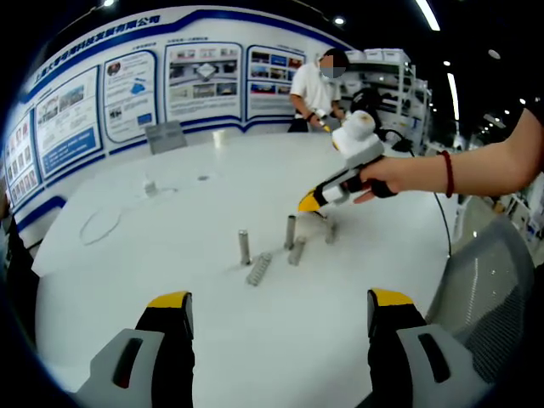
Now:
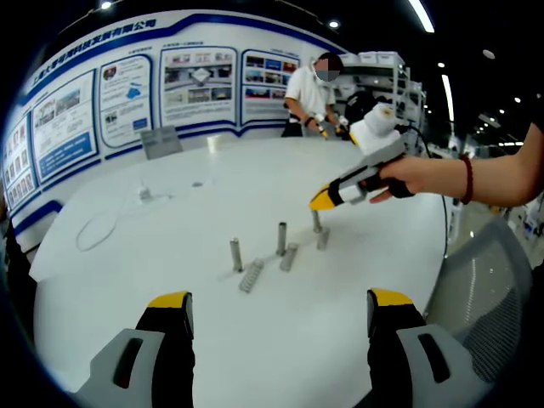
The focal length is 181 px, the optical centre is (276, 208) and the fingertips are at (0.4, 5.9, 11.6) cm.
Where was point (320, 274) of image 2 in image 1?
[328, 268]
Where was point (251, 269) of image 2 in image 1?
[258, 262]
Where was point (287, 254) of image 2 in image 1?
[295, 248]
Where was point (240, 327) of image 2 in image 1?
[247, 321]
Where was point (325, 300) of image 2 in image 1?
[332, 295]
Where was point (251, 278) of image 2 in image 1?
[259, 271]
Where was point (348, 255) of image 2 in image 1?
[355, 250]
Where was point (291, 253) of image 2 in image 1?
[300, 247]
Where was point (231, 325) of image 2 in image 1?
[238, 320]
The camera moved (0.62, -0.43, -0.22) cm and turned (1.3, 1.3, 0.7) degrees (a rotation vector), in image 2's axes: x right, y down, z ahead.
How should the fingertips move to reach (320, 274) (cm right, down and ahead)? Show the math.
In image 1: (328, 268)
Lens distortion: small
Corrected for the turn = (328, 268) rotated by (-1.3, -1.3, -0.7) degrees = (325, 272)
Disparity in x = 325 - 320 = 5 px, too small to triangulate
Depth ≈ 24.9 cm
Right of the camera ≈ 6.5 cm
Down from the camera ≈ 9.7 cm
Offset = (right, down, depth) - fingertips = (6.5, 9.7, 24.9) - (0.4, 5.9, 11.6) = (6.1, 3.8, 13.3) cm
Would the fingertips close on that exact spot? no
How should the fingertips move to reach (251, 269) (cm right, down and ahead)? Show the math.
In image 1: (258, 262)
Lens distortion: small
Corrected for the turn = (258, 262) rotated by (-1.3, -1.3, -0.7) degrees = (254, 267)
Disparity in x = 254 - 251 = 3 px, too small to triangulate
Depth ≈ 25.1 cm
Right of the camera ≈ -3.7 cm
Down from the camera ≈ 8.9 cm
Offset = (right, down, depth) - fingertips = (-3.7, 8.9, 25.1) - (0.4, 5.9, 11.6) = (-4.1, 3.0, 13.5) cm
Would the fingertips close on that exact spot? no
